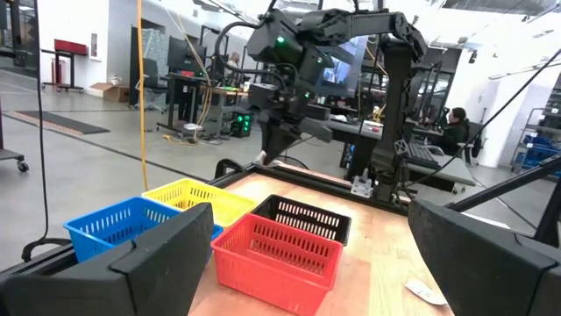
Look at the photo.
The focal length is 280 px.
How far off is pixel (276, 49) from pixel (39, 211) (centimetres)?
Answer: From pixel (39, 211) to pixel (276, 49) it is 209.0 cm.
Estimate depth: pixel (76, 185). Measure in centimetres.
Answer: From the viewpoint of this photo, pixel (76, 185) is 215.9 cm away.
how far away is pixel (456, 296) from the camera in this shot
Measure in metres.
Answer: The depth of pixel (456, 296) is 0.080 m.
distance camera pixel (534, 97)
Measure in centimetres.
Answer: In this image, the depth of pixel (534, 97) is roughly 423.7 cm.
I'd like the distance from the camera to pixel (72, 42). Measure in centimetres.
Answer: Measured from the camera, pixel (72, 42) is 473.0 cm away.
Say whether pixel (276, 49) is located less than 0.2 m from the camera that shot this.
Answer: no
